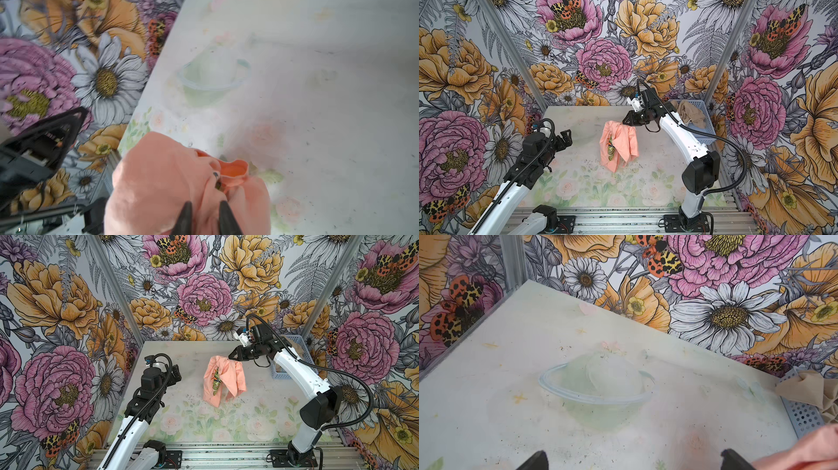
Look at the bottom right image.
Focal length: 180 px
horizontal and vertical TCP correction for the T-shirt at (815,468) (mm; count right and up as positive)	[200, -102]
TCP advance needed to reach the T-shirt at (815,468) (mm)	63
